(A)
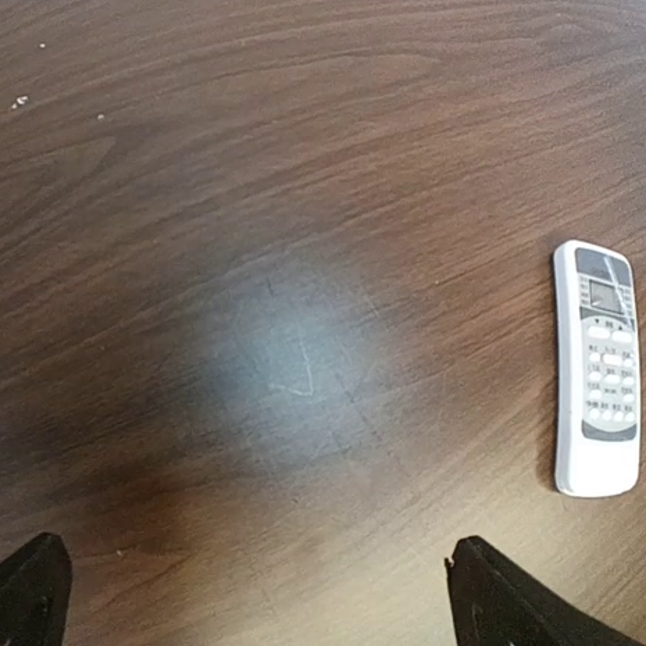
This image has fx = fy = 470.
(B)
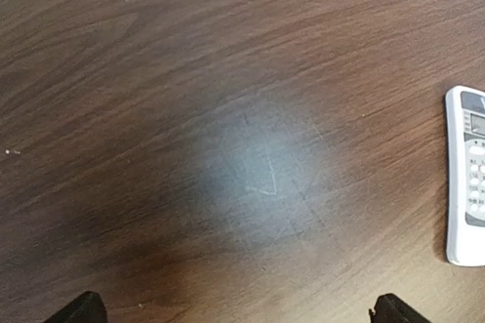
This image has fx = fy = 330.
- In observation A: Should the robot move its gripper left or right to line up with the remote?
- right
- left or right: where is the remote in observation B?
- right
